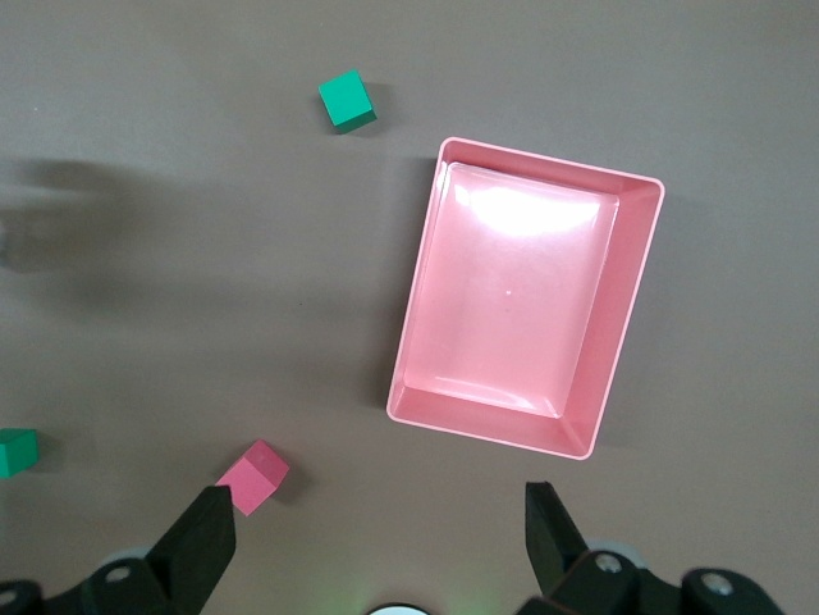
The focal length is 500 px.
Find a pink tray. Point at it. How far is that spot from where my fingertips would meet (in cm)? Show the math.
Where the fingertips would meet: pixel (379, 490), depth ≈ 16.4 cm
Pink tray: pixel (535, 242), depth ≈ 62.6 cm
Ahead = object depth − fingertip depth = 62.6 − 16.4 = 46.2 cm
Right of the fingertips ≈ 16.6 cm
Down from the fingertips ≈ -14.4 cm
Straight-line distance = √(ahead² + right² + down²) = √(46.2² + 16.6² + (-14.4)²) = 51.2 cm
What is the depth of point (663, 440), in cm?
65.9
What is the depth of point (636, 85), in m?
0.589
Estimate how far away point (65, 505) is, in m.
0.729
